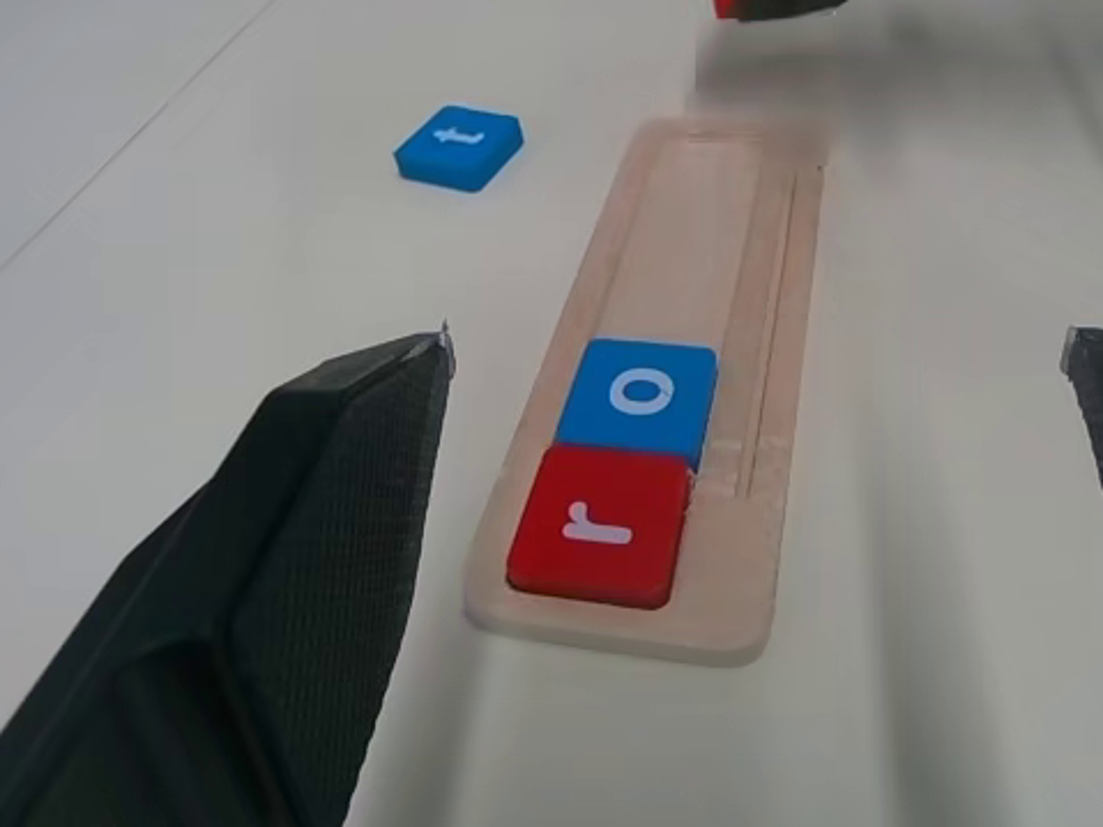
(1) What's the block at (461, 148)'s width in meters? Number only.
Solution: 0.037
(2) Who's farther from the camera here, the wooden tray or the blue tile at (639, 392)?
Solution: wooden tray
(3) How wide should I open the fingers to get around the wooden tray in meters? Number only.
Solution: 0.066
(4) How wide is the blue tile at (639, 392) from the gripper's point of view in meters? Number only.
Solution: 0.034
